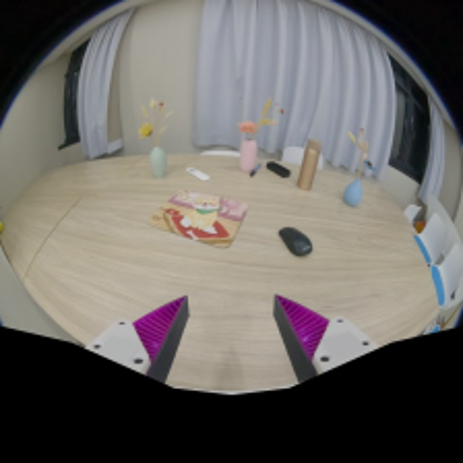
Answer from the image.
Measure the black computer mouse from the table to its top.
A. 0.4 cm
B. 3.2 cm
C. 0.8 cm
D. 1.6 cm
B
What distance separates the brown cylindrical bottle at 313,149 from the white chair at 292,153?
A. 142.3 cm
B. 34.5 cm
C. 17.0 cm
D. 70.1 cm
D
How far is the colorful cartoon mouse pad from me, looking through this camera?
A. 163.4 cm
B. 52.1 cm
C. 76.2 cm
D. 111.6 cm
B
